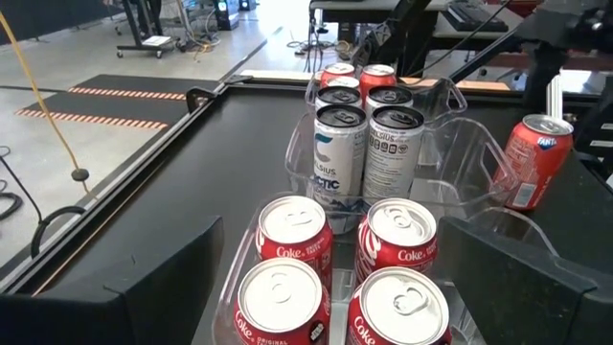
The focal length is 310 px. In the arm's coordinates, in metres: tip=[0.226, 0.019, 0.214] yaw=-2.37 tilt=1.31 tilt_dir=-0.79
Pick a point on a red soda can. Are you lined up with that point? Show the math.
Red soda can: pixel (398, 310)
Where the gripper would land, going straight down: below the picture
Offset right in the picture ~ 0.041 m
Offset up in the picture ~ 0.028 m
Picture right, in the arm's axes = (cos(yaw), sin(yaw)) = (cos(-2.37), sin(-2.37)) = (-0.717, -0.697)
Picture up, in the arm's axes = (-sin(yaw), cos(yaw)) = (0.697, -0.717)
Move = offset right * picture right + offset up * picture up = 0.041 * (-0.717, -0.697) + 0.028 * (0.697, -0.717) = (-0.010, -0.049) m
New position = tip + move = (0.226, 0.019) + (-0.010, -0.049) = (0.216, -0.030) m
Distance to move = sqrt((-0.010)**2 + (-0.049)**2) = 0.050 m
Lined up (within 0.02 m)? 0.050 >= 0.02, so no
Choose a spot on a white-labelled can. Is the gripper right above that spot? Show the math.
White-labelled can: pixel (397, 121)
Where the gripper would land, going straight down: below the picture
Offset right in the picture ~ 0.078 m
Offset up in the picture ~ 0.213 m
Picture right, in the arm's axes = (cos(yaw), sin(yaw)) = (cos(-2.37), sin(-2.37)) = (-0.717, -0.697)
Picture up, in the arm's axes = (-sin(yaw), cos(yaw)) = (0.697, -0.717)
Move = offset right * picture right + offset up * picture up = 0.078 * (-0.717, -0.697) + 0.213 * (0.697, -0.717) = (0.093, -0.207) m
New position = tip + move = (0.226, 0.019) + (0.093, -0.207) = (0.319, -0.188) m
Distance to move = sqrt(0.093**2 + (-0.207)**2) = 0.227 m
Lined up (within 0.02 m)? 0.227 >= 0.02, so no
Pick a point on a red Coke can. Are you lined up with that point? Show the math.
Red Coke can: pixel (539, 145)
Where the gripper would land, going straight down: below the picture
Offset right in the picture ~ 0.265 m
Offset up in the picture ~ 0.248 m
Picture right, in the arm's axes = (cos(yaw), sin(yaw)) = (cos(-2.37), sin(-2.37)) = (-0.717, -0.697)
Picture up, in the arm's axes = (-sin(yaw), cos(yaw)) = (0.697, -0.717)
Move = offset right * picture right + offset up * picture up = 0.265 * (-0.717, -0.697) + 0.248 * (0.697, -0.717) = (-0.017, -0.363) m
New position = tip + move = (0.226, 0.019) + (-0.017, -0.363) = (0.209, -0.344) m
Distance to move = sqrt((-0.017)**2 + (-0.363)**2) = 0.363 m
Lined up (within 0.02 m)? 0.363 >= 0.02, so no
